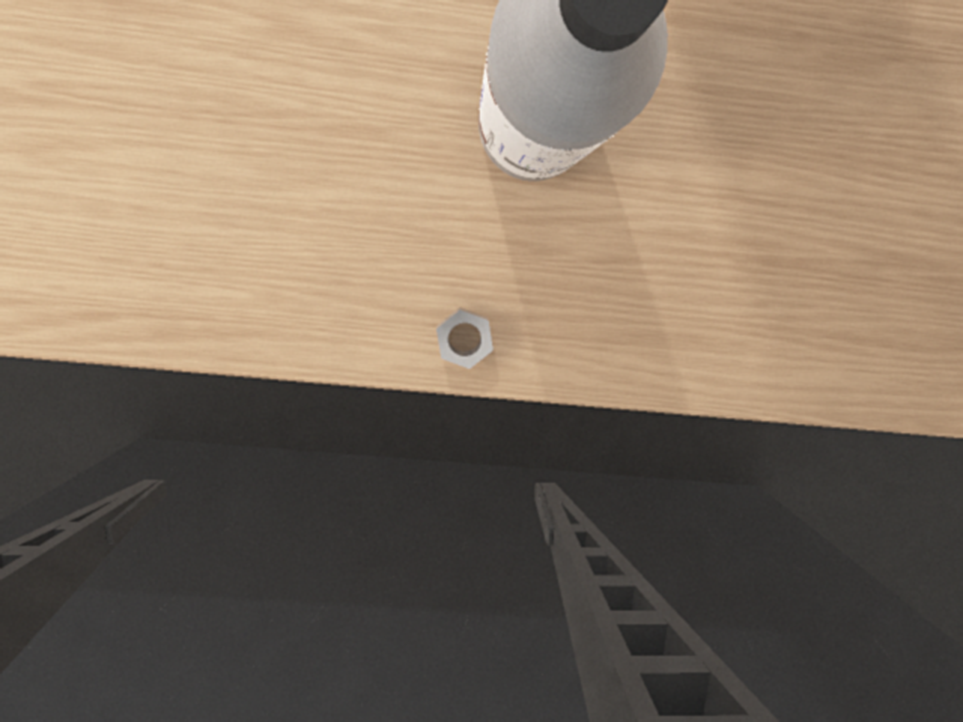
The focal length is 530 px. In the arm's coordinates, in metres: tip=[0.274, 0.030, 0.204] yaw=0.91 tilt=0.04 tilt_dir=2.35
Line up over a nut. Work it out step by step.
Nut: pixel (471, 354)
Spot straight below the gripper: (418, 340)
Gap right in the image ≈ 0.034 m
Gap up in the image ≈ -0.005 m
Image right, in the arm's axes = (cos(yaw), sin(yaw)) = (cos(0.91), sin(0.91)) = (0.614, 0.790)
Image up, in the arm's axes = (-sin(yaw), cos(yaw)) = (-0.790, 0.614)
Move = gap right × image right + gap up × image up = 0.034 × (0.614, 0.790) + (-0.005) × (-0.790, 0.614) = (0.025, 0.024) m
Goal = tip + move = (0.274, 0.030) + (0.025, 0.024) = (0.299, 0.054) m
Distance to move = √(0.025² + 0.024²) = 0.035 m
Lined up already (within 0.02 m)? 0.035 ≥ 0.02, so no
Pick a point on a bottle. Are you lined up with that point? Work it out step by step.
Bottle: pixel (566, 78)
Spot straight below the gripper: (418, 340)
Gap right in the image ≈ 0.060 m
Gap up in the image ≈ 0.115 m
Image right, in the arm's axes = (cos(yaw), sin(yaw)) = (cos(0.91), sin(0.91)) = (0.614, 0.790)
Image up, in the arm's axes = (-sin(yaw), cos(yaw)) = (-0.790, 0.614)
Move = gap right × image right + gap up × image up = 0.060 × (0.614, 0.790) + 0.115 × (-0.790, 0.614) = (-0.054, 0.118) m
Goal = tip + move = (0.274, 0.030) + (-0.054, 0.118) = (0.220, 0.148) m
Distance to move = √((-0.054)² + 0.118²) = 0.130 m
Lined up (within 0.02 m)? 0.130 ≥ 0.02, so no
